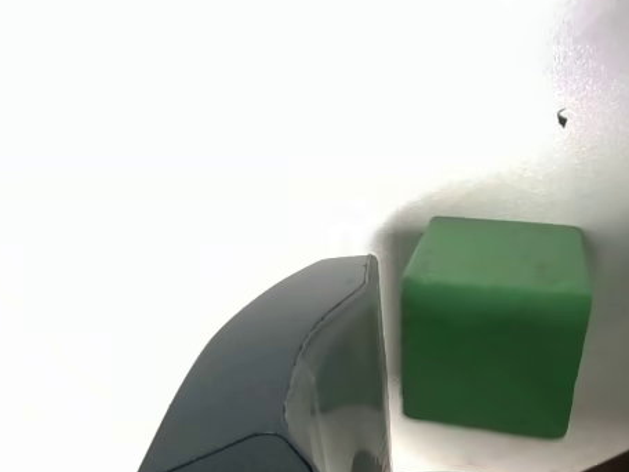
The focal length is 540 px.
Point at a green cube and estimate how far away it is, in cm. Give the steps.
Pixel: (494, 290)
Edge pixels: (402, 312), (584, 335)
Size in the image = √((584 - 402)² + (335 - 312)²) = 183 px
Real size ≈ 3.8 cm
Depth = focal length × real size / size in the image = 540 × 3.8 / 183 = 11.2 cm
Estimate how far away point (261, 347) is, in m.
0.091
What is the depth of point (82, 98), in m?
0.159
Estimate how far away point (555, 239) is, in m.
0.131
